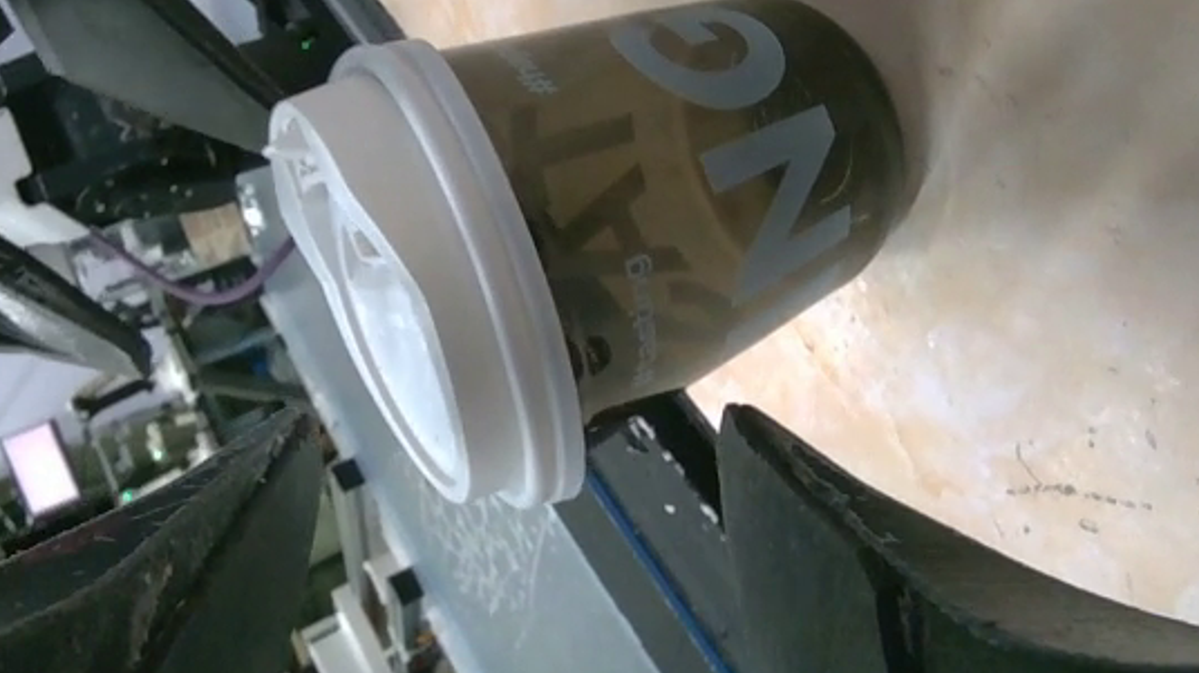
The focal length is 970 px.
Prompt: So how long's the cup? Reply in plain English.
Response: I make the cup about 11.3 cm.

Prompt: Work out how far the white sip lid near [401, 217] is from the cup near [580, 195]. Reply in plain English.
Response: Just about 2.8 cm.

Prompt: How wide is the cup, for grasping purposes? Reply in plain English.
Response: Something like 6.9 cm.

